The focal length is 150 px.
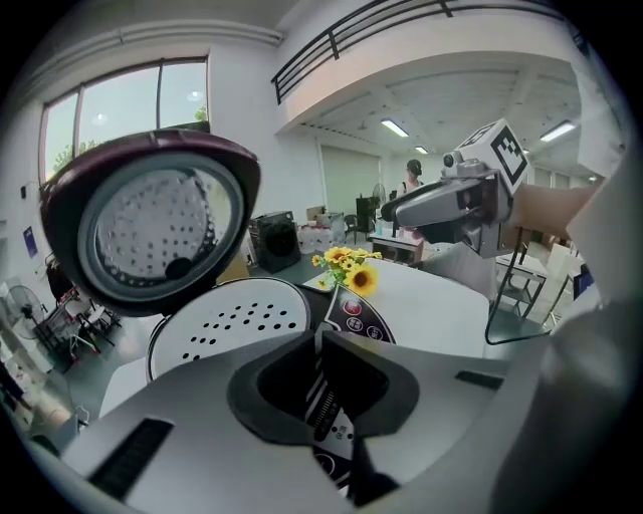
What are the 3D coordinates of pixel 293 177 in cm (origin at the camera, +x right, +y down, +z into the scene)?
(-52.1, -178.3, 309.9)

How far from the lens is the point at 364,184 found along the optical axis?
474.5 centimetres

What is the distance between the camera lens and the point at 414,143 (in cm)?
372.7

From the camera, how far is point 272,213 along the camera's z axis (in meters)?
2.308

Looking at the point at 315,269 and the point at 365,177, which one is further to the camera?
the point at 365,177

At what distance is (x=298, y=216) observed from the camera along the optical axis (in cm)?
346.6

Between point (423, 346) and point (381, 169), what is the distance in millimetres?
6417

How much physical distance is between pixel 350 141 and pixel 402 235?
12.556 ft

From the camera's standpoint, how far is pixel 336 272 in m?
0.417

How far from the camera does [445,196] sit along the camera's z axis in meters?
0.110

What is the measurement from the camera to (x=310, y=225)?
3.028 m

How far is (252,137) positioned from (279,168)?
817 mm

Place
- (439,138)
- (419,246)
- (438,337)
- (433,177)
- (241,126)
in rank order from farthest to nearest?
(433,177)
(439,138)
(241,126)
(419,246)
(438,337)

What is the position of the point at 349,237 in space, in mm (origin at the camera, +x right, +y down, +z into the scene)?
(915, -587, 4307)

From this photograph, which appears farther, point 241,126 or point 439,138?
point 439,138

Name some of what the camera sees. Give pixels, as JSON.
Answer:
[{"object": "perforated steam plate", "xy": [236, 321]}]

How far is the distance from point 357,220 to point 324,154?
80.97 inches

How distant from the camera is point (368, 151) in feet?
14.354
